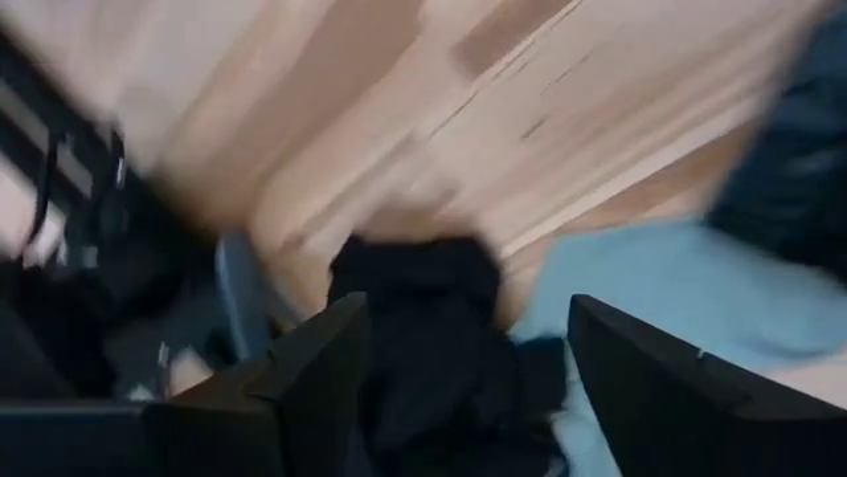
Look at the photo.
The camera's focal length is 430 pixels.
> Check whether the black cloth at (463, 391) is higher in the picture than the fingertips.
No.
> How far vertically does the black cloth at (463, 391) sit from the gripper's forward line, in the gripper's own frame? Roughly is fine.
Move 11 cm down.
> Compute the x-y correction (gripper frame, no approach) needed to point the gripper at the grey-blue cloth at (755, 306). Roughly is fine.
The alignment correction needed for the grey-blue cloth at (755, 306) in the gripper's frame is 16 cm right and 5 cm down.
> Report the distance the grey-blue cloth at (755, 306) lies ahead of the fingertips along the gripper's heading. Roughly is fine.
Estimated 10 cm.
